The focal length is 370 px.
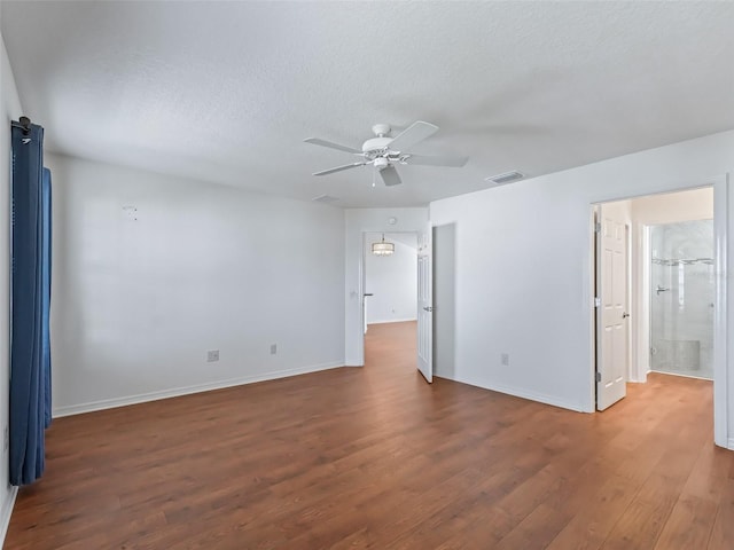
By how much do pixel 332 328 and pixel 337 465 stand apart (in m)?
3.11

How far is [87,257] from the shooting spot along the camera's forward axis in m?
3.73

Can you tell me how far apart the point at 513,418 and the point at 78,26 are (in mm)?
4146

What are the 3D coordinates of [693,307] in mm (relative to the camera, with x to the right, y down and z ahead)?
(4592, 460, 5234)

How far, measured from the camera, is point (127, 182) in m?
3.96

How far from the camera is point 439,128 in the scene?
109 inches

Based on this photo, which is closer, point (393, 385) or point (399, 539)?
point (399, 539)

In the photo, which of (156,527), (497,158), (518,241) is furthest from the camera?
(518,241)

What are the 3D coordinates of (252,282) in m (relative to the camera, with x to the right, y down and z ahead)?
(-1.50, 0.10, 4.89)

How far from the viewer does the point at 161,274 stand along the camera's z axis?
13.7 ft

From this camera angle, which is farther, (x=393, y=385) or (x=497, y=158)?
(x=393, y=385)

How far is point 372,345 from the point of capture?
306 inches

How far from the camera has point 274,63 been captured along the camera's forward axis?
77.7 inches

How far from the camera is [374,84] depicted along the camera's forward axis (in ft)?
7.07

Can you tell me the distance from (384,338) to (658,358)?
5023 mm

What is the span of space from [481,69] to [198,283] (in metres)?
3.77

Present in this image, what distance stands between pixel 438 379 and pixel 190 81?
432 centimetres

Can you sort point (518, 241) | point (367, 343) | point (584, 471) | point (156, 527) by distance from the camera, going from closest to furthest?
point (156, 527) → point (584, 471) → point (518, 241) → point (367, 343)

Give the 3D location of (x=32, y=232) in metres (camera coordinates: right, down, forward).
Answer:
(-1.97, -0.25, 2.19)

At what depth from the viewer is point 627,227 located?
476 centimetres

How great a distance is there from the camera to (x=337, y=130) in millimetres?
2791

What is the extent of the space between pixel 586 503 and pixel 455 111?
2549 mm
